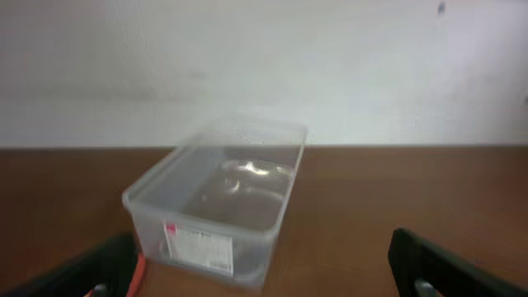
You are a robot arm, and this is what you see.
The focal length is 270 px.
Q1. If the camera were rotated 180 degrees about its viewing axis, would the white label seen at (202, 248) appear to the right of the gripper?
A1. Yes.

Q2. If I crop the image to keep only what lies right of the gripper, will the white label seen at (202, 248) still be in the crop?
A2. No.

